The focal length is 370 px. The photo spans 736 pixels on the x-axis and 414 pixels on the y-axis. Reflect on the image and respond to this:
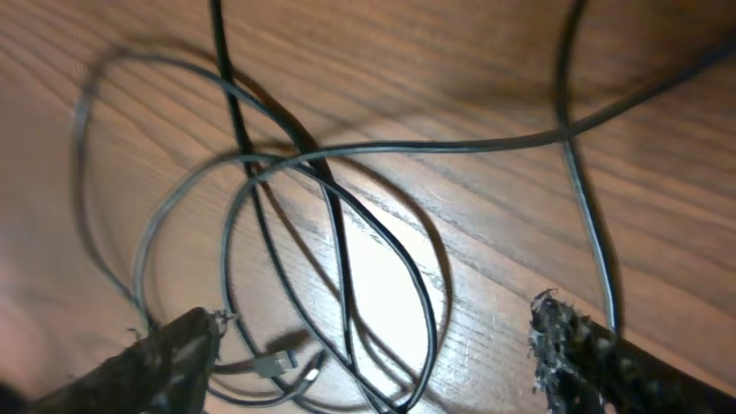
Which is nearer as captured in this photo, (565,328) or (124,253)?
(565,328)

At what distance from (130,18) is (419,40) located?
0.17 metres

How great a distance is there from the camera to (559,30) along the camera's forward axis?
0.440 feet

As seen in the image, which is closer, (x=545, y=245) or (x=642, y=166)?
(x=642, y=166)

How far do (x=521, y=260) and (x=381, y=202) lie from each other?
68 millimetres

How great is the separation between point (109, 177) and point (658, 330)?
1.046ft

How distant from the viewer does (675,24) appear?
12.2 centimetres

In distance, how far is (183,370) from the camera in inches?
3.03

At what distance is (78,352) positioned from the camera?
0.34 metres

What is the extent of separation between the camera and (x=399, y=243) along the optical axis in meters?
0.18

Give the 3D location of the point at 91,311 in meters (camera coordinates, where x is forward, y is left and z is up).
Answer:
(0.313, 0.231, -0.089)

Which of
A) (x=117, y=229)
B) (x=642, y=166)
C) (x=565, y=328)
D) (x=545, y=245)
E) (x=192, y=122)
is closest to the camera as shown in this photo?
(x=565, y=328)

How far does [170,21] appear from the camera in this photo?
19.7 centimetres

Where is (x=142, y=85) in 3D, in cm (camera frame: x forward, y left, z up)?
(21.8, 13.1, 7.0)

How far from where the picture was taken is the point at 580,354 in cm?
8.0

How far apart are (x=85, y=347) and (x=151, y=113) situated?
251 mm

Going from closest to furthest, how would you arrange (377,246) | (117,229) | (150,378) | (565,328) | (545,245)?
1. (150,378)
2. (565,328)
3. (545,245)
4. (377,246)
5. (117,229)

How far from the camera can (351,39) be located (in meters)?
0.16

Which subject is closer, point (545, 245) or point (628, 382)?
point (628, 382)

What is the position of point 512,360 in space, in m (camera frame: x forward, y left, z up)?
(0.179, -0.071, -0.075)

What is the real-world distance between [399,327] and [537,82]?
0.13 meters

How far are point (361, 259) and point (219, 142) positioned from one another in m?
0.10

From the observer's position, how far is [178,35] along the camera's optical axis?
19.7 cm
